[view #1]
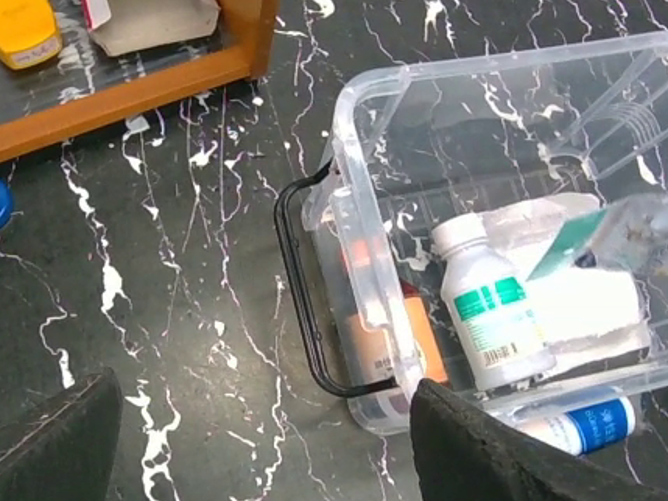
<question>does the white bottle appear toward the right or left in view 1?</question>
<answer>right</answer>
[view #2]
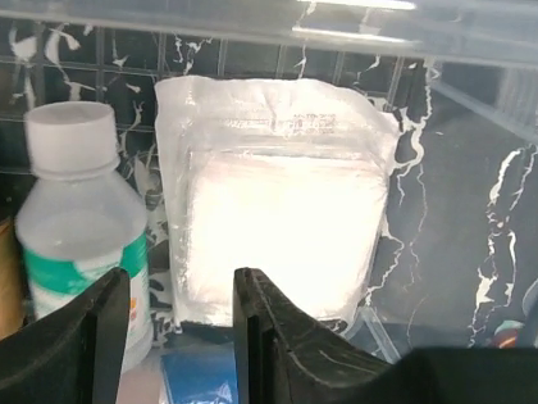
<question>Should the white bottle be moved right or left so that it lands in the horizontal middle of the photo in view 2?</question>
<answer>right</answer>
